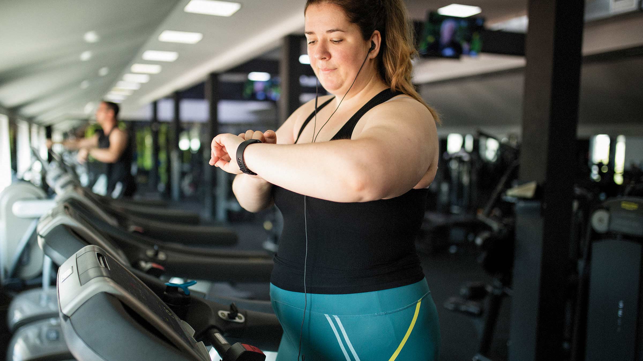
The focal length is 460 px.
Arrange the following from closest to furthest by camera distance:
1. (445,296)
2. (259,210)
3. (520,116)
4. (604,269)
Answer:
1. (259,210)
2. (604,269)
3. (445,296)
4. (520,116)

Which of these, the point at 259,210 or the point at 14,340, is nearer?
the point at 259,210

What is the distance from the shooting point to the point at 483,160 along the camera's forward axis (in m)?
9.82

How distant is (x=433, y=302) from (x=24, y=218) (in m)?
3.55

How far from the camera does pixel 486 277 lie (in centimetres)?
493

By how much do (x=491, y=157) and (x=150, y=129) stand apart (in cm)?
1144

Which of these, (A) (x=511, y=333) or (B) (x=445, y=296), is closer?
(A) (x=511, y=333)

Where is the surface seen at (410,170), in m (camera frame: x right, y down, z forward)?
(0.14, -0.02, 0.73)

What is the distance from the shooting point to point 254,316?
1.32 metres

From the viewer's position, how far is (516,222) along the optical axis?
8.32 ft

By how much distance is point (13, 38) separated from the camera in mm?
3201

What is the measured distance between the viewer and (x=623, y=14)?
6.24m

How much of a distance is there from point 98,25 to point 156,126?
7794 millimetres

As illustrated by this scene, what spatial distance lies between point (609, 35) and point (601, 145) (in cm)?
362

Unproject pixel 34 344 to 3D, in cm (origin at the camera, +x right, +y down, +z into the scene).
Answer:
(-141, 81, 227)

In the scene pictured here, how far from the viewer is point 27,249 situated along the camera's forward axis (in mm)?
3598

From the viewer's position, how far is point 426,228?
20.1ft

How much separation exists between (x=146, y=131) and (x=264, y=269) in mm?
15325

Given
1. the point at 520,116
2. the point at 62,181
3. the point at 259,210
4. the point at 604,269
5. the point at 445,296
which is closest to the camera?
the point at 259,210

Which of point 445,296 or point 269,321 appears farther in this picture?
point 445,296

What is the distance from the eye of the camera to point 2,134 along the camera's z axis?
496 centimetres

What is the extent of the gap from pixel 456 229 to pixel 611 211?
3970 millimetres

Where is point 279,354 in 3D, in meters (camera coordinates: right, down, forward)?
(-0.10, 0.41, 1.09)
